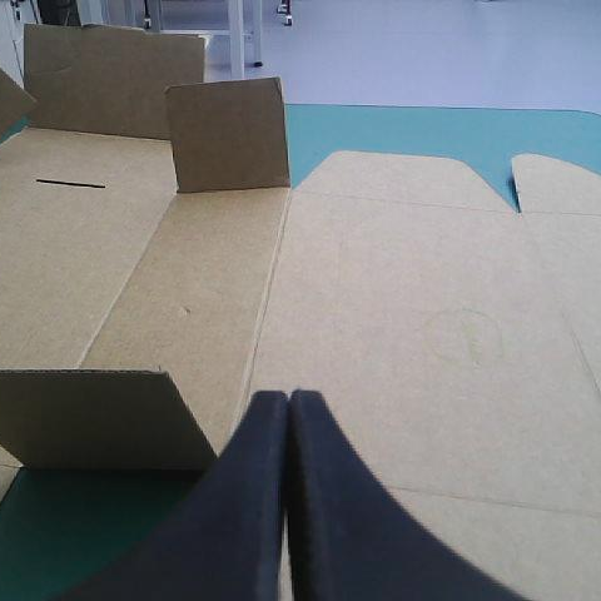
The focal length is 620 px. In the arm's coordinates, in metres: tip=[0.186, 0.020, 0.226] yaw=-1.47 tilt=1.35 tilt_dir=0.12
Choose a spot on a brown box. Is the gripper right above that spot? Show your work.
Brown box: pixel (421, 339)
Going straight down, the gripper lands: below the picture
Error right in the picture ≈ 0.075 m
Error up in the picture ≈ 0.196 m
Picture right, in the arm's axes = (cos(yaw), sin(yaw)) = (cos(-1.47), sin(-1.47)) = (0.101, -0.995)
Picture up, in the arm's axes = (-sin(yaw), cos(yaw)) = (0.995, 0.101)
Move = error right · picture right + error up · picture up = 0.075 · (0.101, -0.995) + 0.196 · (0.995, 0.101) = (0.203, -0.055) m
Goal = tip + move = (0.186, 0.020) + (0.203, -0.055) = (0.389, -0.035) m
Distance to move = √(0.203² + (-0.055)²) = 0.210 m
Lined up (within 0.02 m)? 0.210 ≥ 0.02, so no
